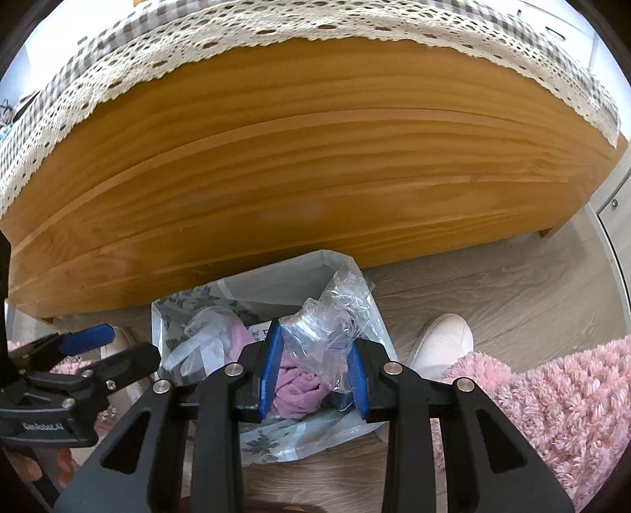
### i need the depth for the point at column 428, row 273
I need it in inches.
17.6 inches

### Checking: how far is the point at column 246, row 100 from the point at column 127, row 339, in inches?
20.5 inches

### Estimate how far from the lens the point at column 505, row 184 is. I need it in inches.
8.9 inches

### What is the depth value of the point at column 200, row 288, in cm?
25.8 centimeters

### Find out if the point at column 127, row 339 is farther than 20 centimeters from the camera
yes

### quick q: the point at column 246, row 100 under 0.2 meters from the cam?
yes

